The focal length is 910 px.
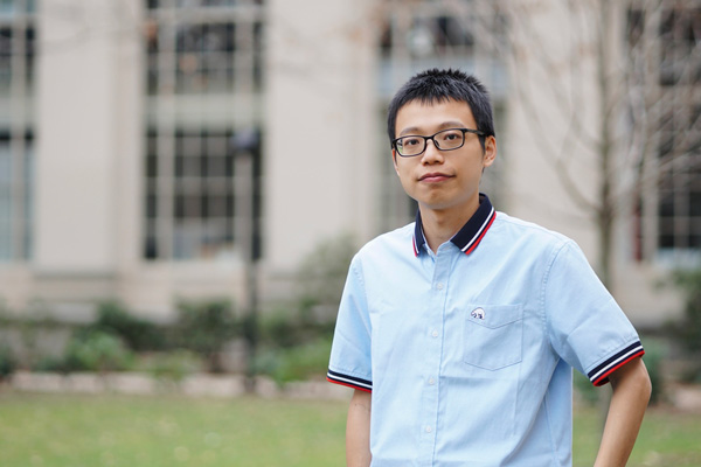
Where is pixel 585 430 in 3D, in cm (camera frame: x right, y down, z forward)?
(241, 201, 928)

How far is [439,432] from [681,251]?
14595 millimetres

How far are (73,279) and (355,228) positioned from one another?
5.21 metres

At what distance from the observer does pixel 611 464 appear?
1929 millimetres

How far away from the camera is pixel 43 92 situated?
16547 mm

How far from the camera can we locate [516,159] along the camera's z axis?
15.3 metres

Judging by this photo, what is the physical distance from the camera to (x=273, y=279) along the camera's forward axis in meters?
15.9

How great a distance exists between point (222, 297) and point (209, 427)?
6.40 meters

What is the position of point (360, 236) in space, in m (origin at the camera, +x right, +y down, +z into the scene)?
(0.18, 0.05, 16.02)

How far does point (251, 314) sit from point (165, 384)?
150cm

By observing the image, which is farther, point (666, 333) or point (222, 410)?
point (666, 333)

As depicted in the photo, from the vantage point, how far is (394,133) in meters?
2.27

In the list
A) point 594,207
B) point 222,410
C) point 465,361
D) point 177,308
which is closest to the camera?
point 465,361

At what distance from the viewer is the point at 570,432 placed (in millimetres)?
2041

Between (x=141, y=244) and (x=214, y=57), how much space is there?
3.69 m

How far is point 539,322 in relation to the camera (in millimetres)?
2035

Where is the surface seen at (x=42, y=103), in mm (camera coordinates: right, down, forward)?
(-5607, -2373, 16531)

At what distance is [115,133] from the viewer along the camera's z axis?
16609 mm

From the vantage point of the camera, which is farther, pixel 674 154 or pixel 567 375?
pixel 674 154

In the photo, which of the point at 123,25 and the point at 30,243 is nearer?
the point at 123,25

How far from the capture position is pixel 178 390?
12.2 metres

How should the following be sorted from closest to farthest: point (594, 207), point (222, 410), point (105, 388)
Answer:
point (594, 207)
point (222, 410)
point (105, 388)

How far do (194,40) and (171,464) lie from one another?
10.8 m
